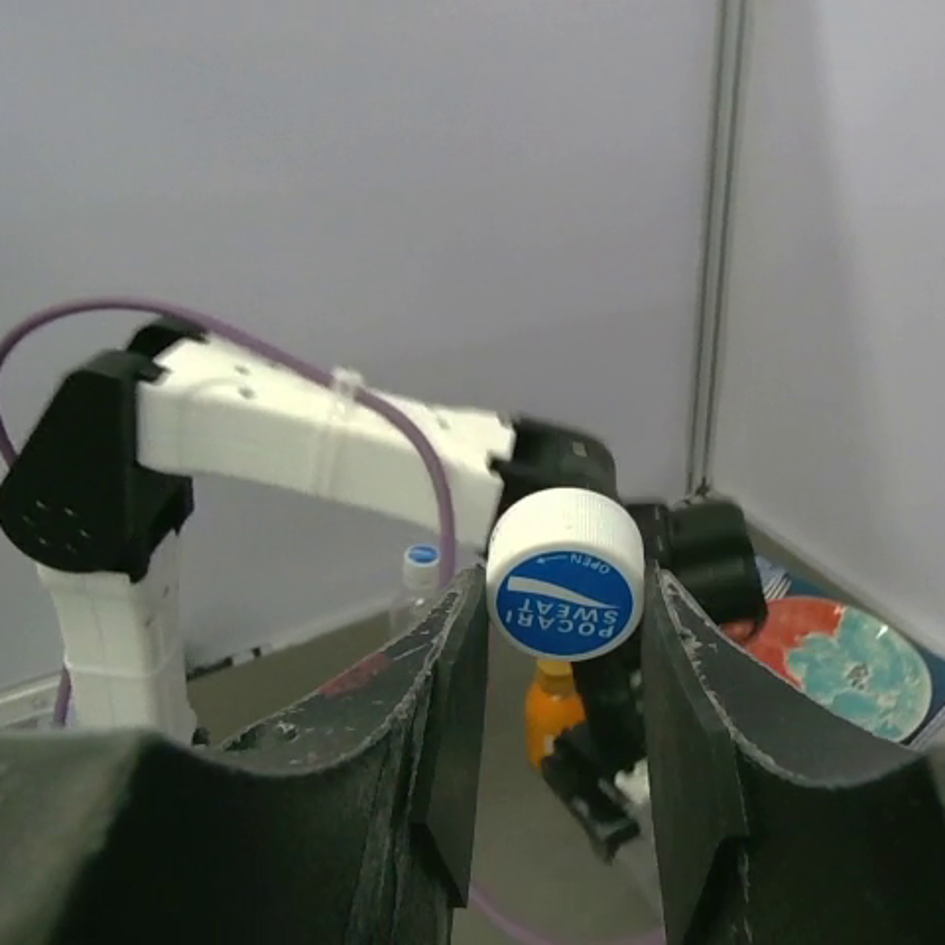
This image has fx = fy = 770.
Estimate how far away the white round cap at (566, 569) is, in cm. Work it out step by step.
Physical size ≈ 3.1 cm
Opposite edges: (566, 489), (566, 660)
Apparent size = 660 - 489 = 171 px
Distance = focal length × physical size / apparent size = 770 × 3.1 / 171 = 14.0 cm
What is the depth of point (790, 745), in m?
0.070
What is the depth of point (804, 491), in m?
0.999
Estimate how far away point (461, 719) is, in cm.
7.9
